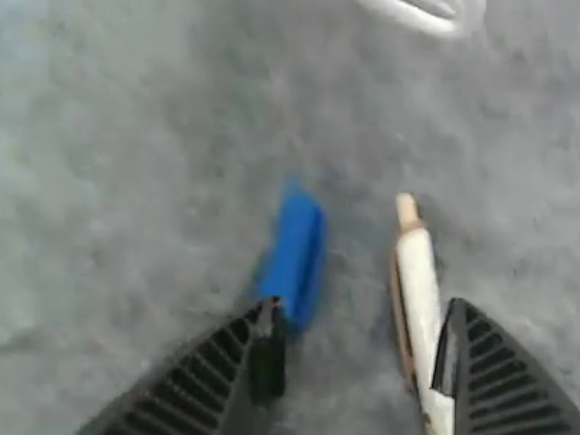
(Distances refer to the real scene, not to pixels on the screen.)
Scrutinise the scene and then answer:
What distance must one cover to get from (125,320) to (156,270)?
18mm

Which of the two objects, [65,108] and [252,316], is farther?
[65,108]

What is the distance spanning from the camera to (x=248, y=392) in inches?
4.51

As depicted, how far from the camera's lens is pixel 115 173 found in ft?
0.734

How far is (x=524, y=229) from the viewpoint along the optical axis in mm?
206

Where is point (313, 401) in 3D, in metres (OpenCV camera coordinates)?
(0.007, 0.054, 0.192)

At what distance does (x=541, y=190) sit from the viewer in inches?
8.31

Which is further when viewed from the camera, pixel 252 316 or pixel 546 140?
pixel 546 140

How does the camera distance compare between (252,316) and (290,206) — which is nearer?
(252,316)

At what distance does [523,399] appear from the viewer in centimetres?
9.9

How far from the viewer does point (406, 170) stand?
21.7cm

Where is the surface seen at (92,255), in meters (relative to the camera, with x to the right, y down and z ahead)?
(-0.063, 0.012, 0.213)

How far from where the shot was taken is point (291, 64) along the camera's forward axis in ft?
0.776

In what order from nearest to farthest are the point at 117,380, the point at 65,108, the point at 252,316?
the point at 252,316, the point at 117,380, the point at 65,108

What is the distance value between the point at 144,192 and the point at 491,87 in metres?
0.127

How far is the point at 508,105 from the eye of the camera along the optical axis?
0.736 feet

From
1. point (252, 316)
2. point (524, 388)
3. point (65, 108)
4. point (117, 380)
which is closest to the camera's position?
point (524, 388)

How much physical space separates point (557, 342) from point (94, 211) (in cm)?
15.3

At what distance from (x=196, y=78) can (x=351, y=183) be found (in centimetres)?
7.0

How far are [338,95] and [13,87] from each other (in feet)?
0.379

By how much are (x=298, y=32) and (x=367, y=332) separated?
115 mm

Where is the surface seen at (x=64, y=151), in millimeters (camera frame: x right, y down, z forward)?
(-77, -22, 228)

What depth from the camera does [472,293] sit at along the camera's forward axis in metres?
0.199
